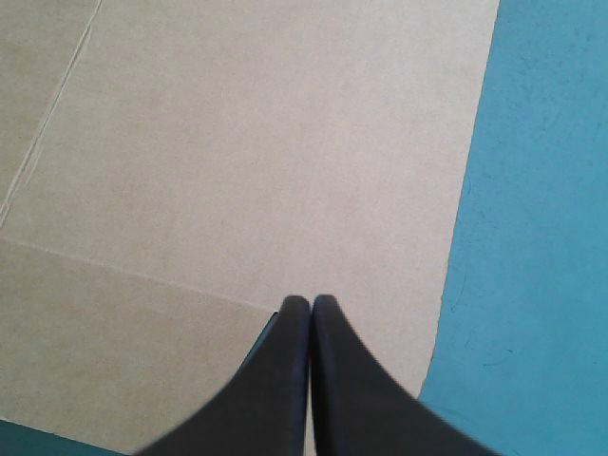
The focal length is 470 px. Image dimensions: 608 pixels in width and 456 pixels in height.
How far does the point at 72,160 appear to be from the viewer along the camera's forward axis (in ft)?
1.011

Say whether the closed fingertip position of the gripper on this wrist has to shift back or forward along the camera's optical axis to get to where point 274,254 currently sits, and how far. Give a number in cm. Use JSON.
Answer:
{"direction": "forward", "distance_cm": 18.1}

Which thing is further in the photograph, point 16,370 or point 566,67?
point 566,67

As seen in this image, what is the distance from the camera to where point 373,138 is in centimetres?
32.9

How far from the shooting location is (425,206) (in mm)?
320

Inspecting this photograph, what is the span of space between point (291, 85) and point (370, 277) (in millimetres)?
146

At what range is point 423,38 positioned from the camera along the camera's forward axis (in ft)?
1.157

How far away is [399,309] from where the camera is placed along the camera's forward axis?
30.1 cm

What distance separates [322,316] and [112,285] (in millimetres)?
223

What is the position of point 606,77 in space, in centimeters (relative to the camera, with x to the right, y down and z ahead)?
(22.8, -9.7, 35.6)

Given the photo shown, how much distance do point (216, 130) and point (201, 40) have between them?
0.070m

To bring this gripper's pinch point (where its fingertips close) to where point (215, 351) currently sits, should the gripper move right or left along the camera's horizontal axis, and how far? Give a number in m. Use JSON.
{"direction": "left", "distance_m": 0.055}

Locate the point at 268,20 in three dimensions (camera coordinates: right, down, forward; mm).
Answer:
(-26, -136, 346)

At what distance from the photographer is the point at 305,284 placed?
11.80 inches

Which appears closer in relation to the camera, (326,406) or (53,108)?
(326,406)

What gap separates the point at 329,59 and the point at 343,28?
29 millimetres

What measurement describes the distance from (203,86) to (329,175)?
0.108 metres

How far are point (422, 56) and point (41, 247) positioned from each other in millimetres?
290

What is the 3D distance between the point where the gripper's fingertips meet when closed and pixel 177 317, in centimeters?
18.7

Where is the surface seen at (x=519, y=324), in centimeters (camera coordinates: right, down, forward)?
(13.9, 7.6, 30.5)

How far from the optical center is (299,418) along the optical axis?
0.226 ft

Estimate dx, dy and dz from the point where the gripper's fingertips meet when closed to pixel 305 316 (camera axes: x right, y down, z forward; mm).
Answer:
(-1, -8, -18)

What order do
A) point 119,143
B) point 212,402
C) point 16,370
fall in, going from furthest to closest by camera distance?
point 119,143
point 16,370
point 212,402

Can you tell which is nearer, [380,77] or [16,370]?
[16,370]

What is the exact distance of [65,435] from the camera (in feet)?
0.878

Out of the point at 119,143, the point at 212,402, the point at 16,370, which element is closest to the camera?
the point at 212,402

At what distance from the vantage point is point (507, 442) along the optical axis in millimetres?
287
